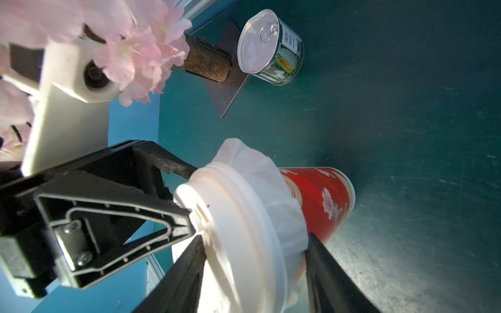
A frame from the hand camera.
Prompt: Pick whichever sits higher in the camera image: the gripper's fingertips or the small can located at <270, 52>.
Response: In the camera image, the small can located at <270, 52> appears higher than the gripper's fingertips.

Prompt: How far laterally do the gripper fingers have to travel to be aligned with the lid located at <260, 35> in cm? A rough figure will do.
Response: Taken left-right from the claw, the lid located at <260, 35> is located 1 cm right.

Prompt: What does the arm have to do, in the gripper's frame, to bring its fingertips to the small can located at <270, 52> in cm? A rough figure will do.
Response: Along the gripper's own axes, the small can located at <270, 52> is offset from the fingertips by 2 cm right, 9 cm up and 19 cm forward.

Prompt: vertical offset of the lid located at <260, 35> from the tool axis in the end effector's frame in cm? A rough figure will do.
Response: In the gripper's frame, the lid located at <260, 35> sits relative to its pointing line, up or down, at 11 cm up.

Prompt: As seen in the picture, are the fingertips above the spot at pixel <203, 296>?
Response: Yes.

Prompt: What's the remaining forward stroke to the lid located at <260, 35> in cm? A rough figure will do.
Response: Along the tool axis, the lid located at <260, 35> sits beyond the tool tip by 21 cm.

